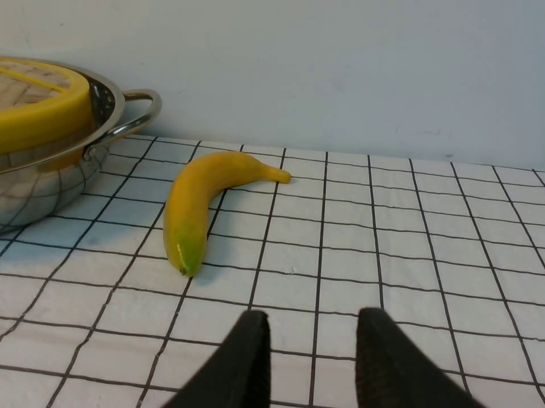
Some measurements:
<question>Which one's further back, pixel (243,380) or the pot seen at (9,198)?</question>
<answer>pot seen at (9,198)</answer>
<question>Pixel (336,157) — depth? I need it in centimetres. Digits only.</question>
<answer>58.6</answer>
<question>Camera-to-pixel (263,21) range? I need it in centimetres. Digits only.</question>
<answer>53.1</answer>
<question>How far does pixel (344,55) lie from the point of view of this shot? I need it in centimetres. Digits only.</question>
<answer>54.2</answer>
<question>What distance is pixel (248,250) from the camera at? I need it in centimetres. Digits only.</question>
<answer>42.8</answer>
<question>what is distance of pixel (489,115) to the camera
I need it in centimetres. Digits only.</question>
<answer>56.4</answer>
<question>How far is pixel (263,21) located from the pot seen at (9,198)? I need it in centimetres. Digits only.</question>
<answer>29.4</answer>
